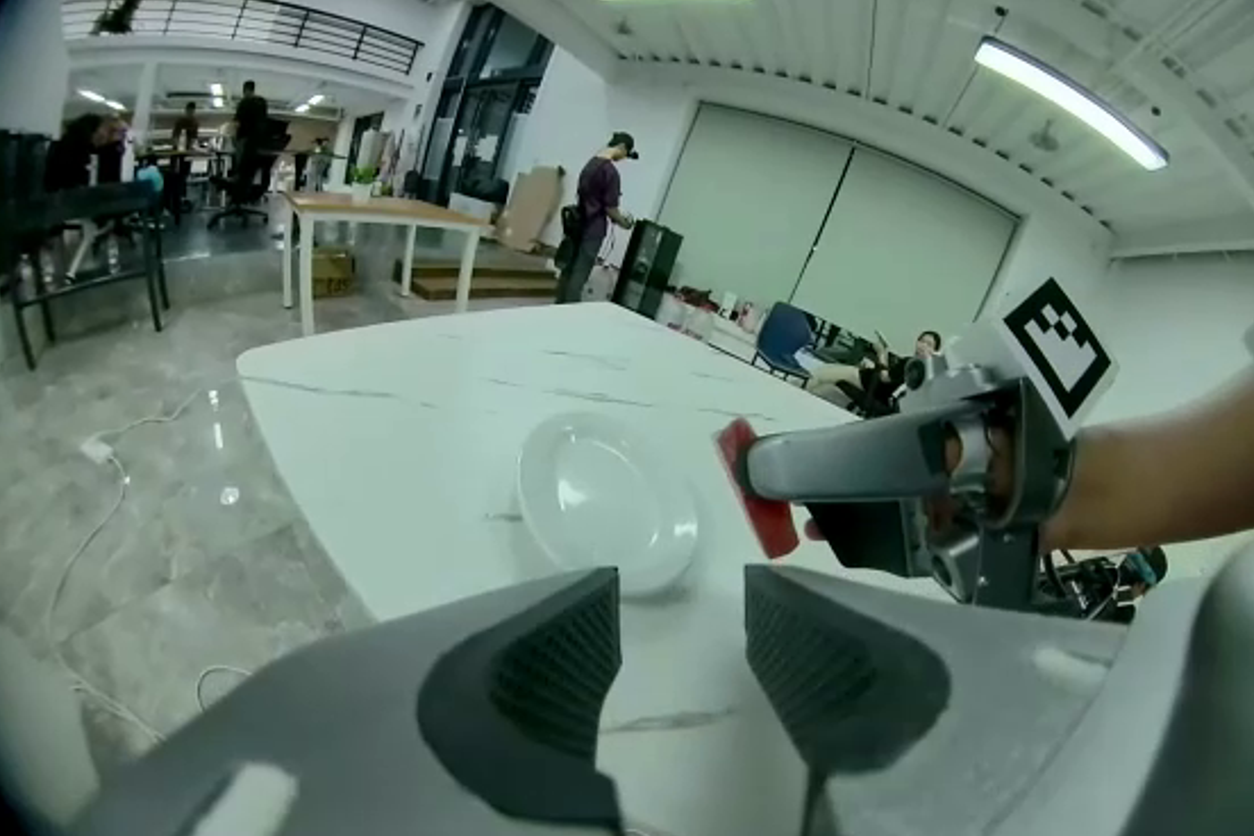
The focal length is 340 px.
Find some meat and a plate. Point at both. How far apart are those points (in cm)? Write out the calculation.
Meat: at (771, 528), depth: about 13.0 cm
Plate: at (605, 507), depth: about 22.8 cm
Offset across the image: about 9.1 cm
Depth offset = 22.8 - 13.0 = 9.8 cm
Straight-line distance = sqrt(offset across the image^2 + depth offset^2) = sqrt(9.1^2 + 9.8^2) = 13.4 cm
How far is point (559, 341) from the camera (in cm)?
48.3
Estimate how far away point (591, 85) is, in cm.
332.6
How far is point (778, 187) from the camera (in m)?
3.074
